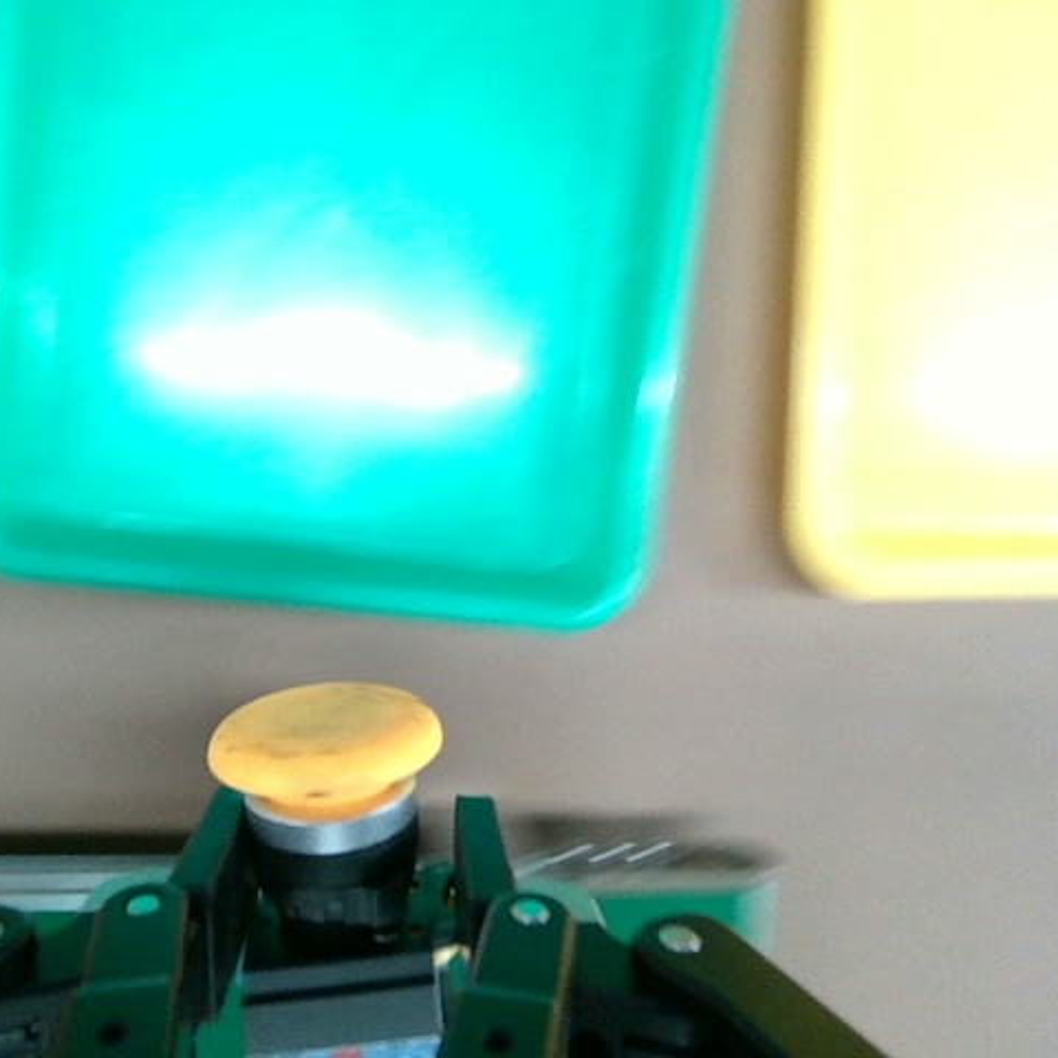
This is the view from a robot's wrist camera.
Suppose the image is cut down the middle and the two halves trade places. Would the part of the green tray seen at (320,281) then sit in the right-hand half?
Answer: Yes.
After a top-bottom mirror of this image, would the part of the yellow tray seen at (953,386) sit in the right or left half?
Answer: Right.
